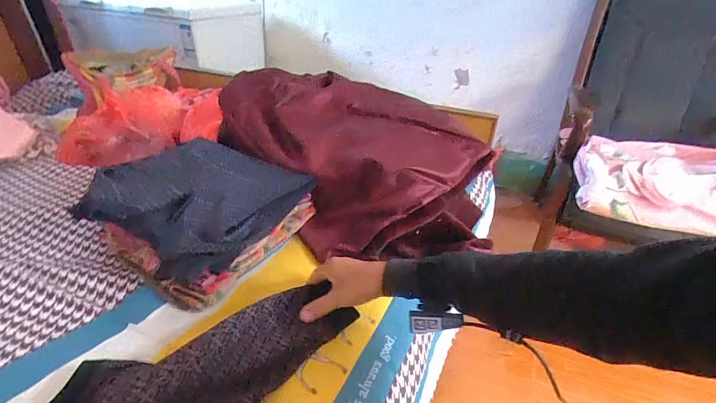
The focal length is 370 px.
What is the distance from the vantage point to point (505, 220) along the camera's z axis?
172.2 centimetres

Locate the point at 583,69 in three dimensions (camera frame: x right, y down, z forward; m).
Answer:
(0.887, -0.517, 1.448)

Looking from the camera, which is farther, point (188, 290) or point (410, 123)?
point (410, 123)

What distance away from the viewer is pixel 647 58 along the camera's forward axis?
56.02 inches

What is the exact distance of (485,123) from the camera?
0.93 meters

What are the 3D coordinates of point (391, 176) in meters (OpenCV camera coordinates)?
(0.062, -0.046, 0.681)

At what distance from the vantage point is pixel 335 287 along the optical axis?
0.51m

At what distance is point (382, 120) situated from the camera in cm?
81.7

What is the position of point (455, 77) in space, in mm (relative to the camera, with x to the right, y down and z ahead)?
(471, -599, 1780)

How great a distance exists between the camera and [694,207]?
3.207 feet

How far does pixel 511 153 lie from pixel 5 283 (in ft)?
5.94

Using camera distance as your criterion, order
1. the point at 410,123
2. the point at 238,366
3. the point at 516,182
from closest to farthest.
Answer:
the point at 238,366
the point at 410,123
the point at 516,182

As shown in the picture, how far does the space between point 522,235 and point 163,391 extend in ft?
5.16

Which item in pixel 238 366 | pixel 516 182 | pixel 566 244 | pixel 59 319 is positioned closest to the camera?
pixel 238 366

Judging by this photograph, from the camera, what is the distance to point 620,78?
146.3 centimetres

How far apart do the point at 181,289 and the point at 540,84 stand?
1649 mm

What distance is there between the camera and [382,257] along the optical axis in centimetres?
67.6

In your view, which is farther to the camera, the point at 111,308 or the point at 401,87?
the point at 401,87

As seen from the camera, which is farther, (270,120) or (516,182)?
(516,182)

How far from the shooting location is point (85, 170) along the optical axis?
2.944ft

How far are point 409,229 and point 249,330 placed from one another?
32.1 cm

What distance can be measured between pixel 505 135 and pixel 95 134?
5.245 feet

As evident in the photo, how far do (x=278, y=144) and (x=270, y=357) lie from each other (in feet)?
1.62
